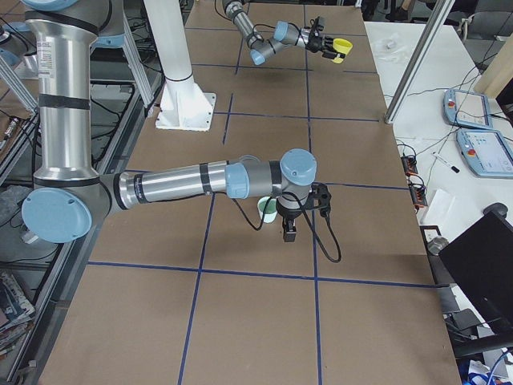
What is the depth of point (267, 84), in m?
1.624
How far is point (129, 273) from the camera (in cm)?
101.6
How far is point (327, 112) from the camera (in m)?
1.490
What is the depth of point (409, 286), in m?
0.990
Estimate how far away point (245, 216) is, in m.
1.143
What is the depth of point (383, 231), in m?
1.112
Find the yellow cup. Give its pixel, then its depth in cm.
(339, 44), 132.3 cm
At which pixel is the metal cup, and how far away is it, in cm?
(437, 243), 109.8 cm
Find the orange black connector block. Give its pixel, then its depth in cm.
(417, 186), 129.4 cm
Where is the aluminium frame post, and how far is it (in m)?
(439, 13), 1.016 m
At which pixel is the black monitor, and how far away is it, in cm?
(481, 257), 82.3 cm
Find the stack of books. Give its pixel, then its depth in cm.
(16, 314), 151.2 cm
